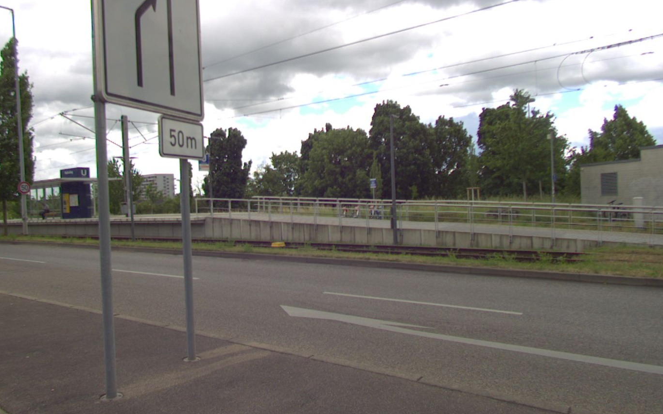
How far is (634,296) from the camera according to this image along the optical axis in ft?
26.1

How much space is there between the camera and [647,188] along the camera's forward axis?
2800 centimetres

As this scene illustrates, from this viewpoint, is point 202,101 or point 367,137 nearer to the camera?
point 202,101

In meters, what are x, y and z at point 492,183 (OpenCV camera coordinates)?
(12.82, -1.87, 41.05)

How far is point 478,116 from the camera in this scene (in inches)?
1823

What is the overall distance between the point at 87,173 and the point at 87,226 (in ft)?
18.6

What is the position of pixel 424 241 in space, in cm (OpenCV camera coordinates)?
(328, 120, 1797)

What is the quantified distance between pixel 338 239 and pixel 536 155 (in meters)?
17.3

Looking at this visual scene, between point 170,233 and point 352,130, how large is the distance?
2625 cm

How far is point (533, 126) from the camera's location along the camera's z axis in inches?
1230

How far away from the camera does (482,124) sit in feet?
152

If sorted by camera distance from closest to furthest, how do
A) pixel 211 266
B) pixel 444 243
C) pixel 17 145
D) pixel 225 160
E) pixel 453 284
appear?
pixel 453 284 < pixel 211 266 < pixel 444 243 < pixel 17 145 < pixel 225 160

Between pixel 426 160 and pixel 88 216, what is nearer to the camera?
pixel 88 216

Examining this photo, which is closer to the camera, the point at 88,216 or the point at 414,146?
the point at 88,216

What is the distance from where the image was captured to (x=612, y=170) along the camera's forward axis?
30349 millimetres

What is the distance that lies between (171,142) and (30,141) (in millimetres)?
26334

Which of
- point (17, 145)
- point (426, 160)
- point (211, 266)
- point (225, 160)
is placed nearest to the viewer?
point (211, 266)

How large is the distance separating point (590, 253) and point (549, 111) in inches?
773

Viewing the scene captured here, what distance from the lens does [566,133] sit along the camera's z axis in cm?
3620

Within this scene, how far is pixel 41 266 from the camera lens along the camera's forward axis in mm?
12099

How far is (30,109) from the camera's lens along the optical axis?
24774 millimetres

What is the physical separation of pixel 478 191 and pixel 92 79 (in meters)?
43.3

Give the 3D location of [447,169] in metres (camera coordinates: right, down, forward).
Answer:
(10.80, -3.41, 47.33)
